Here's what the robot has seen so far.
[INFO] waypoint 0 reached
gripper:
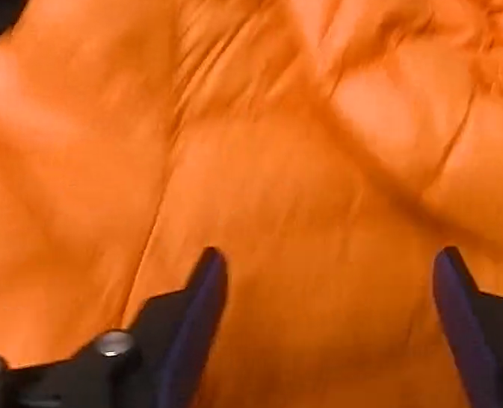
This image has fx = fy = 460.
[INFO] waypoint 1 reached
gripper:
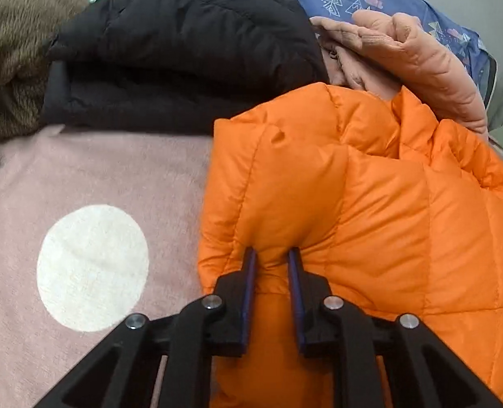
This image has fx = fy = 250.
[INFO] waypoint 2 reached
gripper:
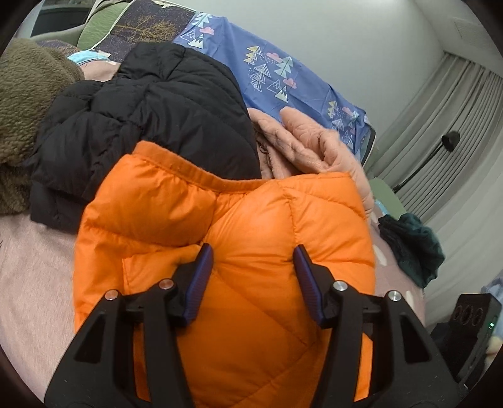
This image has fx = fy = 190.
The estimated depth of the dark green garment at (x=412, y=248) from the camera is 43 cm.
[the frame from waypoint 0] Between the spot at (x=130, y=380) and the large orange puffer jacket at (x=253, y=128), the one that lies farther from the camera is the large orange puffer jacket at (x=253, y=128).
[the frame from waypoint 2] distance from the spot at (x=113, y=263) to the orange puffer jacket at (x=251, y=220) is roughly 8 cm
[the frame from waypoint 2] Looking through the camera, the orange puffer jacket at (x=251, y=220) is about 12 cm away.
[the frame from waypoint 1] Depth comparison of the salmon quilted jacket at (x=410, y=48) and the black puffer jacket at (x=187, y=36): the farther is the salmon quilted jacket.
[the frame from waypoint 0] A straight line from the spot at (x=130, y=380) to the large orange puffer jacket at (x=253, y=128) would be 13 cm long.
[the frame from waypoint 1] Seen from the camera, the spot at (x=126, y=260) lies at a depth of 11 cm.
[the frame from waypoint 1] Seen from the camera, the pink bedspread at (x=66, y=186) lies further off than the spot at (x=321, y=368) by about 5 cm.
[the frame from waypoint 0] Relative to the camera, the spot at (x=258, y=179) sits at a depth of 17 cm.
